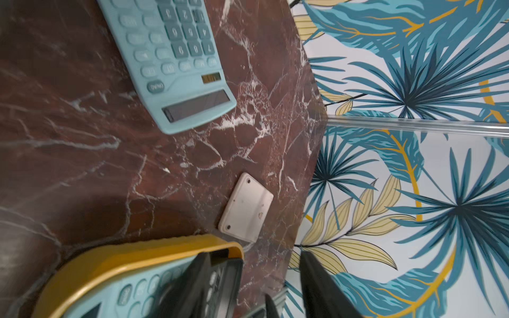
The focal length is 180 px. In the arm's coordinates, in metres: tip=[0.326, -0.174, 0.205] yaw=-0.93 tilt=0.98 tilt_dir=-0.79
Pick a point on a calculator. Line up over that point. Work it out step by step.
Calculator: pixel (161, 32)
Going straight down, the gripper lands at: (111, 173)
Gap right in the picture ~ 0.073 m
Gap up in the picture ~ 0.134 m
Picture right, in the arm's axes = (cos(yaw), sin(yaw)) = (cos(-0.93), sin(-0.93)) = (0.598, -0.802)
Picture up, in the arm's axes = (-sin(yaw), cos(yaw)) = (0.802, 0.598)
Move = gap right * picture right + gap up * picture up = 0.073 * (0.598, -0.802) + 0.134 * (0.802, 0.598) = (0.151, 0.022) m
Target = tip + move = (0.326, -0.174) + (0.151, 0.022) = (0.477, -0.152) m
Length of the move = sqrt(0.151**2 + 0.022**2) = 0.153 m
Lined up to begin with (within 0.02 m)? 0.153 >= 0.02, so no
